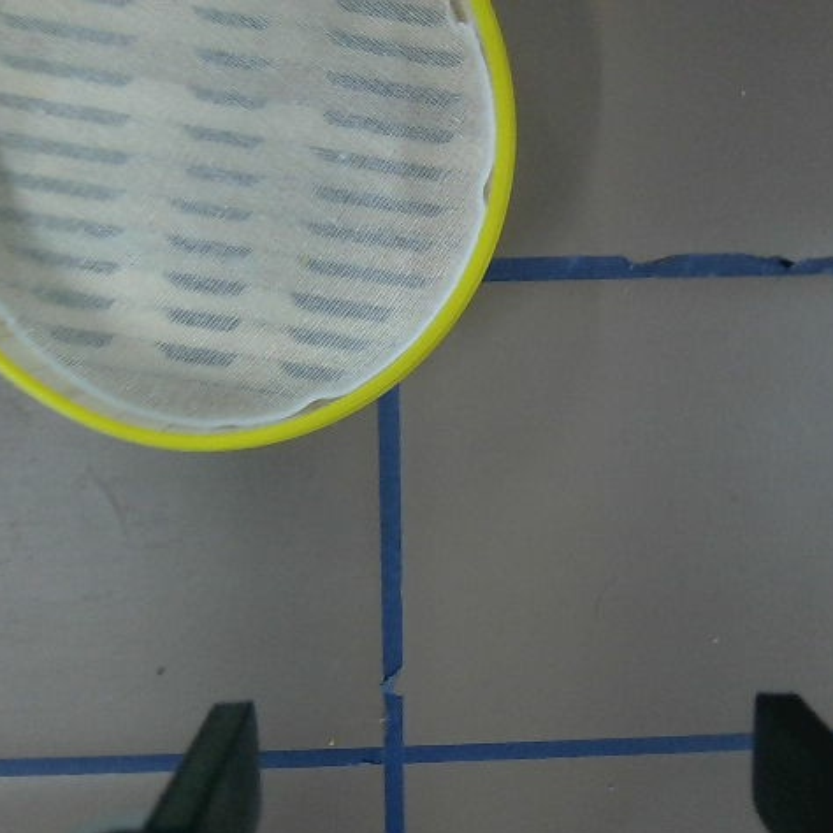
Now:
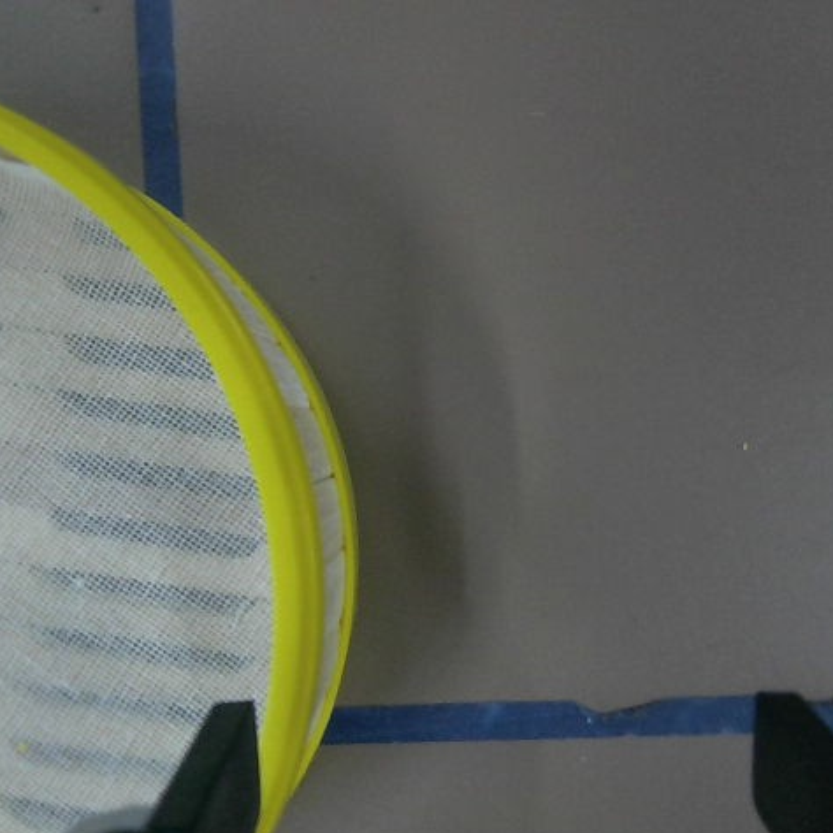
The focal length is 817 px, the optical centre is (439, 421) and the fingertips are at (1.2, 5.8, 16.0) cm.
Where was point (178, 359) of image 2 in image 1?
[406, 9]
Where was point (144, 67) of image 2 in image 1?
out of view
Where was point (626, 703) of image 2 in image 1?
[654, 257]
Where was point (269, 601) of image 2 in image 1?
[460, 171]
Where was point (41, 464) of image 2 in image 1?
[318, 78]
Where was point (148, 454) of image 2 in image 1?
[387, 73]
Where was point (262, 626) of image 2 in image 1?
[455, 186]
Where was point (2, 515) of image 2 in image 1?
[293, 112]
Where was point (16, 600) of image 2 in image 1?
[302, 167]
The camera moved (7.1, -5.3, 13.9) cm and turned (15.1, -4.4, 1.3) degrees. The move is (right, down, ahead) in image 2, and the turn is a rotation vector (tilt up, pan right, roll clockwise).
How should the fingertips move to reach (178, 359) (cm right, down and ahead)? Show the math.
Match in image 1: (406, 9)
Lens distortion: small
Corrected for the turn = (406, 9) rotated by (-15.1, 4.4, -1.3) degrees = (463, 253)
Parallax in x = 463 − 178 = 285 px
Pixels from centre = 463 − 439 = 24 px
Depth = (focal length × move right − pixels from centre × move ahead) / parallax = (817 × 7.1 − 24 × 13.9) / 285 = (5800.7 − 333.6) / 285 = 5467.1 / 285 = 19.2 cm
Right of the camera = (x − centre x) × depth / focal length = (178 − 439) × 19.2 / 817 = -6.1 cm
Down from the camera = (y − centre y) × depth / focal length = (359 − 421) × 19.2 / 817 = -1.5 cm
Offset = (right, down, depth) − fingertips = (-6.1, -1.5, 19.2) − (1.2, 5.8, 16.0) = (-7.3, -7.3, 3.2) cm
Is that point where the fingertips would close? no
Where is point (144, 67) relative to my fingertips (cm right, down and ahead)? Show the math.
Match in image 1: out of view, so can't triangulate
Estimated depth ≈ 21.7 cm
Right of the camera = (x − centre x) × depth / focal length = (144 − 439) × 21.7 / 817 = -7.8 cm
Down from the camera = (y − centre y) × depth / focal length = (67 − 421) × 21.7 / 817 = -9.4 cm
Offset = (right, down, depth) − fingertips = (-7.8, -9.4, 21.7) − (1.2, 5.8, 16.0) = (-9.0, -15.2, 5.7) cm
Is that point where the fingertips would close? no
